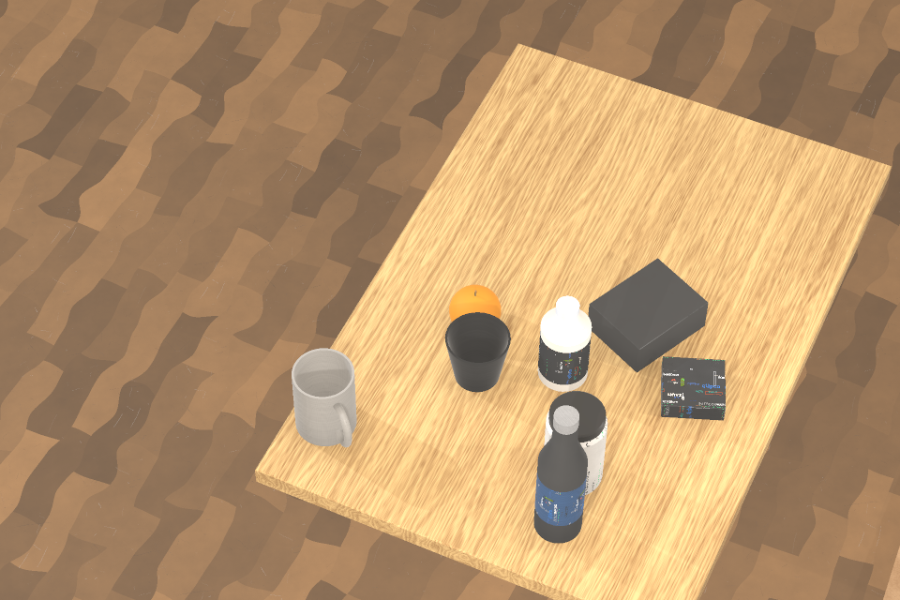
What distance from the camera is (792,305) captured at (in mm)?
2990

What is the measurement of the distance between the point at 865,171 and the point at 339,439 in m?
0.871

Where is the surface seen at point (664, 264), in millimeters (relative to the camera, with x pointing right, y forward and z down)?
(285, 2965, -47)

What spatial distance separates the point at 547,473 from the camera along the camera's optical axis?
2.651 meters

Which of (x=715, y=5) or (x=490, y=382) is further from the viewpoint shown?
(x=715, y=5)

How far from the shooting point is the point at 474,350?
2.922 metres

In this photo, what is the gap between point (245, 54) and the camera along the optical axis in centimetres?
413.4

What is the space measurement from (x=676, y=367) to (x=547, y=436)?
24.9 centimetres

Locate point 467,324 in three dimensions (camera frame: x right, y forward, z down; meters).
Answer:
(0.022, 2.889, 0.032)

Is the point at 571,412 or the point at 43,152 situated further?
the point at 43,152

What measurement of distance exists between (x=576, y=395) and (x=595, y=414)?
0.037 m

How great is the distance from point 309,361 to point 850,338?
124.7 centimetres

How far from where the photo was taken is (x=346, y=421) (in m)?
2.766

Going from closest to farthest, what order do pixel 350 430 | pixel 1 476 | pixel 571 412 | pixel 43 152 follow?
1. pixel 571 412
2. pixel 350 430
3. pixel 1 476
4. pixel 43 152

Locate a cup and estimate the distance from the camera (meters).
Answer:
(477, 350), 2.922 meters

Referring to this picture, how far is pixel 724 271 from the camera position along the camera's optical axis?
9.926ft

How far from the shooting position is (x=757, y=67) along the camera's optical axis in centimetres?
412.2

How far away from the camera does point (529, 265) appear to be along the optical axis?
3.029 meters
